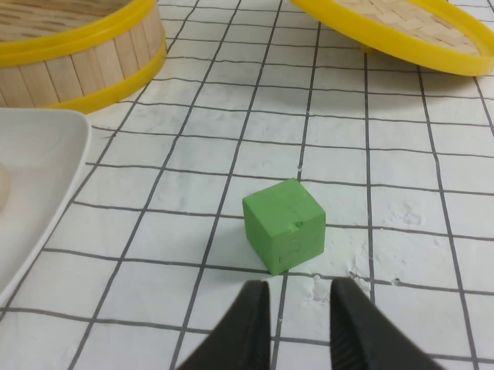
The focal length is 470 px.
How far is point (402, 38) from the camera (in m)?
0.346
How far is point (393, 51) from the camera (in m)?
0.351
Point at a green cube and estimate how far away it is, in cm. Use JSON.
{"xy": [284, 226], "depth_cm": 25.0}
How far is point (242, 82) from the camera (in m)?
0.429
